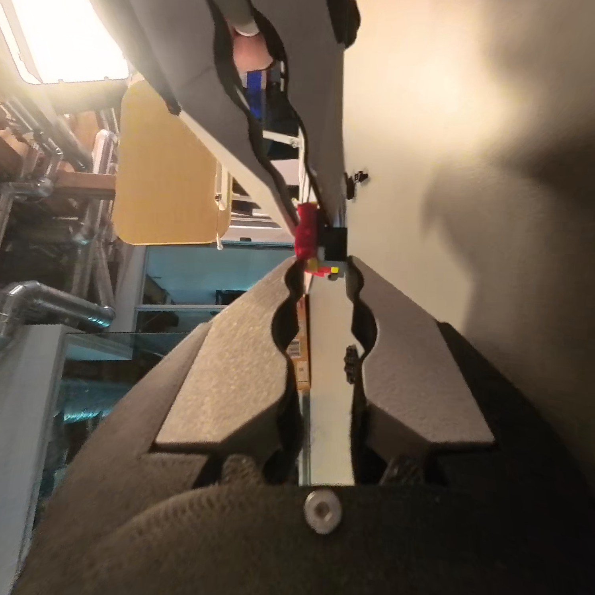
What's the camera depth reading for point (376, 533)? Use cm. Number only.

4.7

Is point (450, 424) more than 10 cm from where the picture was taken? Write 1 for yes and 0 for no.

0

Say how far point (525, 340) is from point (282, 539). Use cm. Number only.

8.0

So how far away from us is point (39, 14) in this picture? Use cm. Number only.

77.0

